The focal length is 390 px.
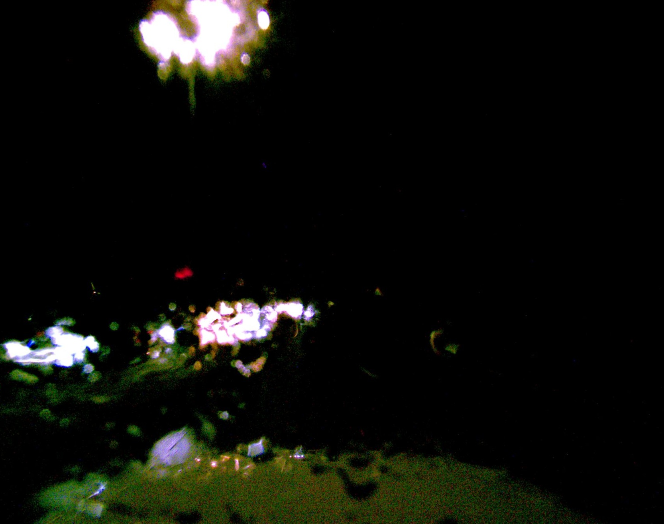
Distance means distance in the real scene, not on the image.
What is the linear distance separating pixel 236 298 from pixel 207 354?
9.95 ft

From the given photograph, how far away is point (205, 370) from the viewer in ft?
28.5

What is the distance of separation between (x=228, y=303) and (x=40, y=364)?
452cm

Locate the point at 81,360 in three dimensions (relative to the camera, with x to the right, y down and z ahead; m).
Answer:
(-6.10, 2.35, 8.84)

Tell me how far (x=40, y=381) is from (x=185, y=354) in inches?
166

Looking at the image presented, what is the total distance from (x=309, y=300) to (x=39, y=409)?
6191cm

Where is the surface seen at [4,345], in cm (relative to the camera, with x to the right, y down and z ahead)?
(-741, 184, 814)

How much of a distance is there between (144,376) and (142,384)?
3.24 ft

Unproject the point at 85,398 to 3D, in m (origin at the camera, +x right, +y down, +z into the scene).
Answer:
(-3.90, 2.11, 5.67)

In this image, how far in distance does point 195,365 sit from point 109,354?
2455 millimetres

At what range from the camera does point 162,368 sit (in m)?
9.20

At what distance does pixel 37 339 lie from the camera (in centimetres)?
843

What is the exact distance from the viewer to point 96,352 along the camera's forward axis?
9.14 m

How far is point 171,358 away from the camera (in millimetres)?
11156

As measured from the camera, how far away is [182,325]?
1578cm

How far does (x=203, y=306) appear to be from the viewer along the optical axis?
10105mm

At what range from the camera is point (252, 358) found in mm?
11688

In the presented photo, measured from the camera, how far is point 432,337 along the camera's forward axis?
16.8 metres
